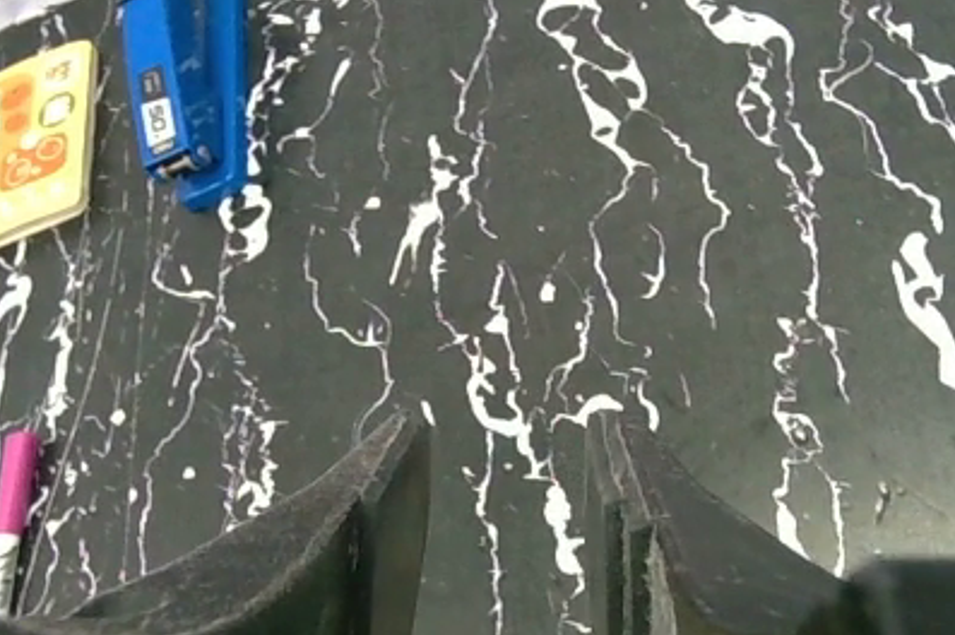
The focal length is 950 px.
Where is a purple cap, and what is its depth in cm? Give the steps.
Location: (18, 455)
Edge pixels: (9, 532), (23, 432)
Apparent size = √((23 - 9)² + (532 - 432)²) = 101 px
Actual size ≈ 4.0 cm
Distance from the camera = focal length × actual size / apparent size = 950 × 4.0 / 101 = 37.6 cm
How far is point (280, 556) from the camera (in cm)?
8.6
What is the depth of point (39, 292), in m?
0.43
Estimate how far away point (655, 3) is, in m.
0.36
